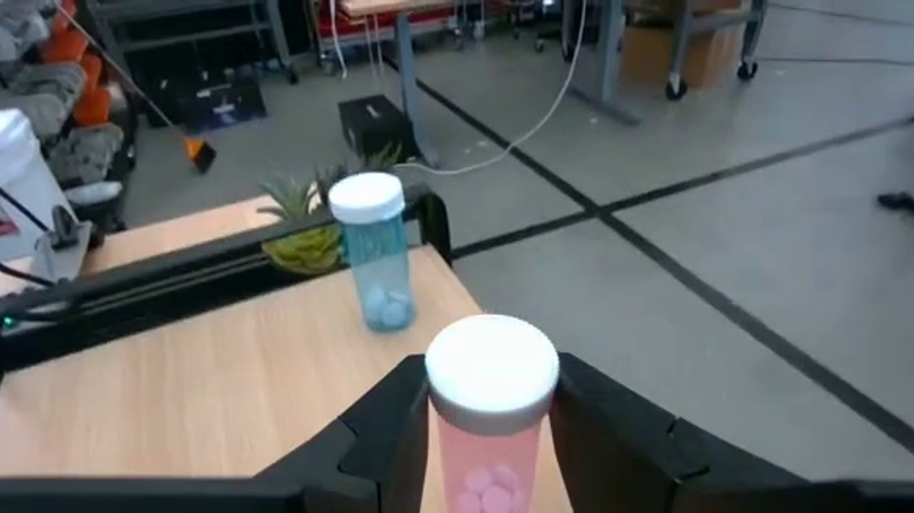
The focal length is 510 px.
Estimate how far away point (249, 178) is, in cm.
265.3
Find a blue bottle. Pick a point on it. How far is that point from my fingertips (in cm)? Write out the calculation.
Where the fingertips would meet: at (486, 372), depth: about 10.9 cm
Blue bottle: at (365, 195), depth: about 18.2 cm
Ahead = object depth - fingertip depth = 18.2 - 10.9 = 7.3 cm
Right of the fingertips: about -3.6 cm
Down from the fingertips: about -5.1 cm
Distance = sqrt(ahead^2 + right^2 + down^2) = sqrt(7.3^2 + (-3.6)^2 + (-5.1)^2) = 9.6 cm
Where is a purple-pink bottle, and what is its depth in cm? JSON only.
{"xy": [491, 361], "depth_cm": 9.9}
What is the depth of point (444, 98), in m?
3.37
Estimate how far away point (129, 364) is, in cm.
21.2
